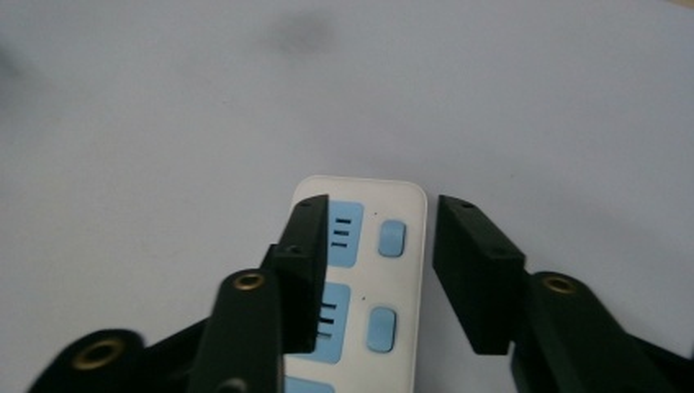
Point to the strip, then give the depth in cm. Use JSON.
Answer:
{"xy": [410, 271], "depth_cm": 16.2}

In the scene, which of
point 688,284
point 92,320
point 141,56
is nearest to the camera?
point 688,284

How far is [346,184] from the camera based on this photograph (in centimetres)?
18.7

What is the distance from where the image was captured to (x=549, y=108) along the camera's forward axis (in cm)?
21.9

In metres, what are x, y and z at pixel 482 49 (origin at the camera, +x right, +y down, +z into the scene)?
(0.094, -0.102, 0.246)

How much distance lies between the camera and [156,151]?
0.258 meters

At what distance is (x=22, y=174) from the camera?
10.65 inches

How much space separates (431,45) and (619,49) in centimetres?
11.9

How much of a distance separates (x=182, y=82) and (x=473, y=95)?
22.3 cm

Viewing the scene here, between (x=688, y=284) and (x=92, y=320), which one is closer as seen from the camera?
(x=688, y=284)

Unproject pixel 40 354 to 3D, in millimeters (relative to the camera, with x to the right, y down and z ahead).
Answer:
(-178, 92, 205)

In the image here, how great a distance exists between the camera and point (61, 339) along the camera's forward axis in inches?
8.15

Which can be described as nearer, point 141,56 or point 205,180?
point 205,180

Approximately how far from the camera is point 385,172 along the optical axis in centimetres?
21.9

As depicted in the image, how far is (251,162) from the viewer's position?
0.784 ft

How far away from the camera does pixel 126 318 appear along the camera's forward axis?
206 mm

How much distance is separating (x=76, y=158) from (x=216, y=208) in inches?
5.28

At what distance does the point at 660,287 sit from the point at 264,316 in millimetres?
196
